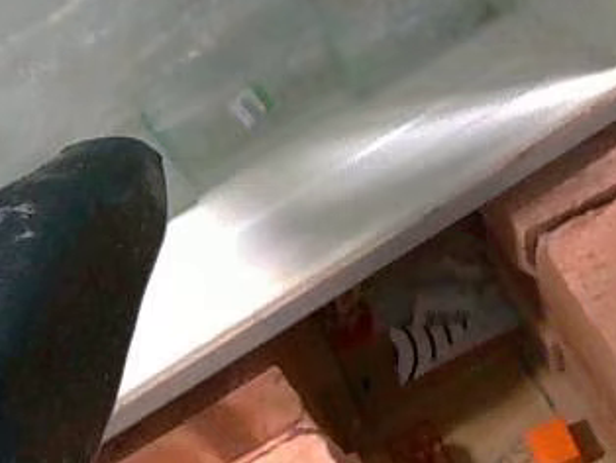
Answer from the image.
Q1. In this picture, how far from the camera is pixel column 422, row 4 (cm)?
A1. 43.3

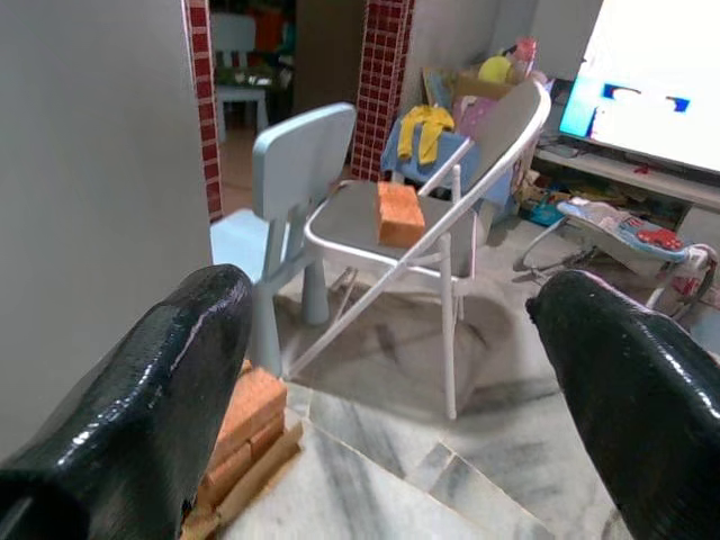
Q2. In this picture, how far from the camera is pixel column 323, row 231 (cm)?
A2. 99.0

